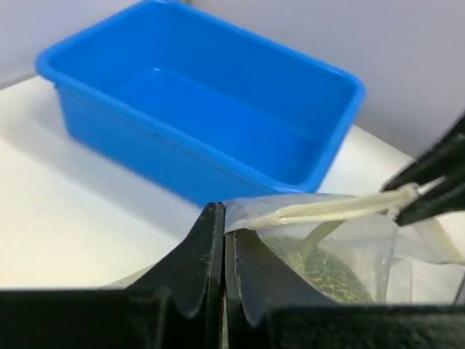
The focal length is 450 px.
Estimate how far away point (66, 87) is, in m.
0.550
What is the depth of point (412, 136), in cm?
81.3
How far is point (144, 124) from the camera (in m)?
0.522
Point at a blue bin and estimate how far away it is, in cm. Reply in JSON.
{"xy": [214, 110], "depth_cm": 76.7}
